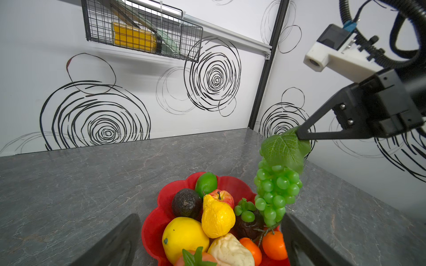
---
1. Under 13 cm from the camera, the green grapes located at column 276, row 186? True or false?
False.
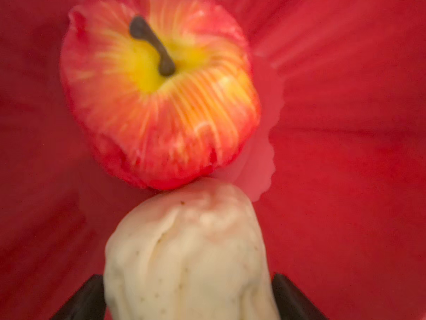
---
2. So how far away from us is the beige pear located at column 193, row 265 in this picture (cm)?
7.0 cm.
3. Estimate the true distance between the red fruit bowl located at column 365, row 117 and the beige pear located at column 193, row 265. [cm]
10.2 cm.
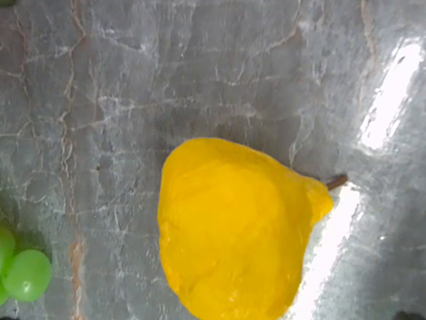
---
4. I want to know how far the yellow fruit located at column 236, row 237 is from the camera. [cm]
11.1 cm.
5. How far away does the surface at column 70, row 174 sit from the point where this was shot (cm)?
16.1 cm.
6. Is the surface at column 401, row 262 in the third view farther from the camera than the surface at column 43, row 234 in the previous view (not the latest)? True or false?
True.
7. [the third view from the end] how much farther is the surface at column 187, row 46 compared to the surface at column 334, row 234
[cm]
23.3 cm.
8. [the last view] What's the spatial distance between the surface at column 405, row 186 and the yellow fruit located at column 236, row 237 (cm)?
7.7 cm.
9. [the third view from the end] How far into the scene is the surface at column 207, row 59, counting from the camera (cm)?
66.3 cm.
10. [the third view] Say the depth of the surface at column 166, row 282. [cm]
17.2 cm.
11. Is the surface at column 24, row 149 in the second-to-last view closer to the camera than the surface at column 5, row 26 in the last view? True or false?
True.
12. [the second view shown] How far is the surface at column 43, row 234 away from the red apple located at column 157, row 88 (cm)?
10.0 cm.
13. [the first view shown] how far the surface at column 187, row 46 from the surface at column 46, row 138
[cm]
55.2 cm.
